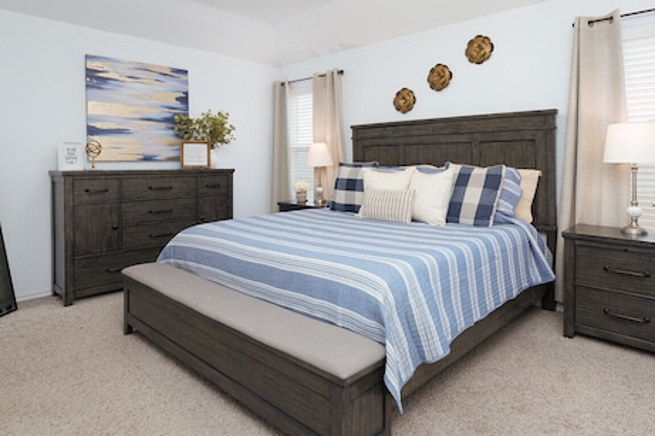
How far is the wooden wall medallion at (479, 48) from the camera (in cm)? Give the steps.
Opposite edges: (480, 34), (480, 64)
True size ≈ 27.1 cm
Size in the image = 64 - 34 = 30 px
Focal length ≈ 430 px
Depth = focal length × true size / size in the image = 430 × 27.1 / 30 = 388.4 cm
